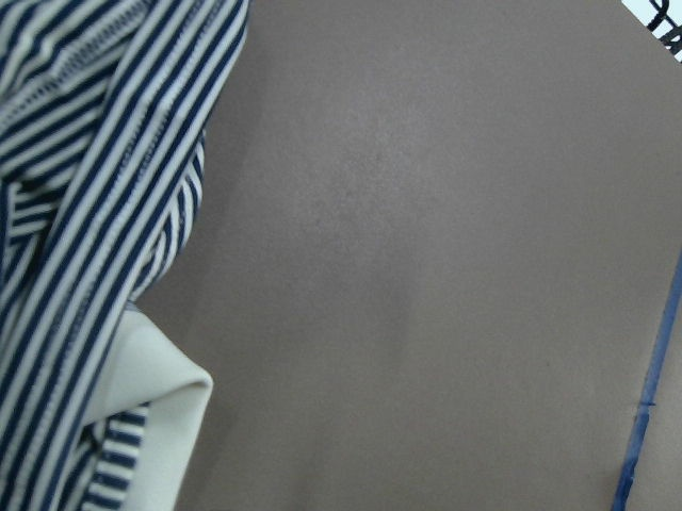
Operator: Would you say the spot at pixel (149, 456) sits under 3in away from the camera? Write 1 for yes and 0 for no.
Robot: 0
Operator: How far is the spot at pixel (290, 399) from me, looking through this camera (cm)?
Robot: 20.0cm.
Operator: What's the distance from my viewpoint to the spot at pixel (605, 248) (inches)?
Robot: 11.2in.
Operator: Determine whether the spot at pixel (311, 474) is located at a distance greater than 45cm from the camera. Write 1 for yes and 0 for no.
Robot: 0
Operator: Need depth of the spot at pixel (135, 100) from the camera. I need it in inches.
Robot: 6.9in.
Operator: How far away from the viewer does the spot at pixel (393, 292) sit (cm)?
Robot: 22.5cm.
